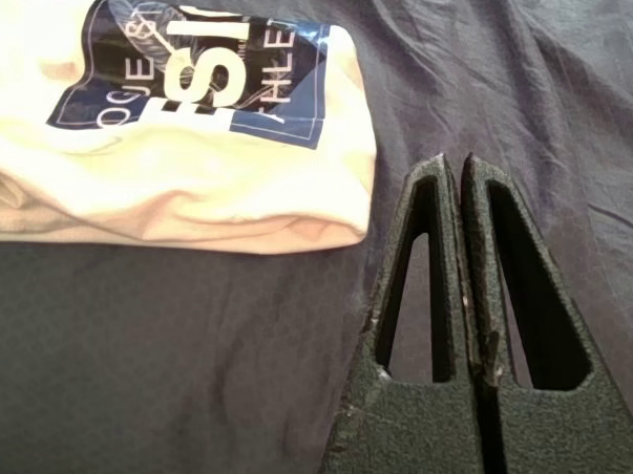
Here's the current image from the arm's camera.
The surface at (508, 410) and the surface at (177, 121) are 30.0 centimeters apart.
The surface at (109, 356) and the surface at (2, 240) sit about 8.7 centimeters from each other.
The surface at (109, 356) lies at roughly 32.8 centimeters from the camera.
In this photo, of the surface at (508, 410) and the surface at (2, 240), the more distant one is the surface at (2, 240).
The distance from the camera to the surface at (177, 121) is 35.2 centimeters.
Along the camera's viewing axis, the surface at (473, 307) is 9.7 centimeters out.
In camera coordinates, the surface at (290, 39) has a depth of 38.7 centimeters.
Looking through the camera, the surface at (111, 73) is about 38.6 centimeters away.
